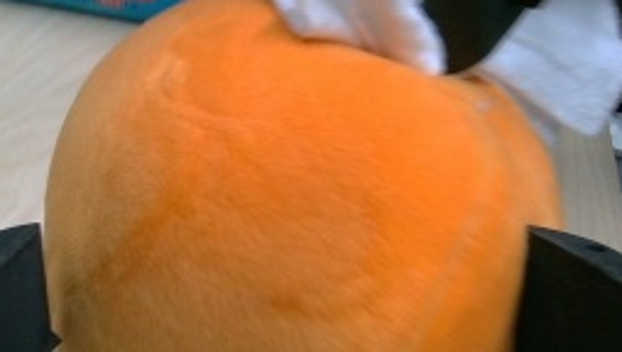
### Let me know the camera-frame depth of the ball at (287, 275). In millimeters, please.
Roughly 83 mm from the viewpoint.

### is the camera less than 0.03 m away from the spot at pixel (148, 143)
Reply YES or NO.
NO

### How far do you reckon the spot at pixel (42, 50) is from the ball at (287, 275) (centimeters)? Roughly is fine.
Approximately 22 cm.

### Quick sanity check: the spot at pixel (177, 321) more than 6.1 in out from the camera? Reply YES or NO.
NO

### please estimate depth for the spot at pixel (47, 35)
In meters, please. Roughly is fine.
It's roughly 0.26 m from the lens.

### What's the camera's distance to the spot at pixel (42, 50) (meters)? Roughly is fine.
Depth: 0.25 m.

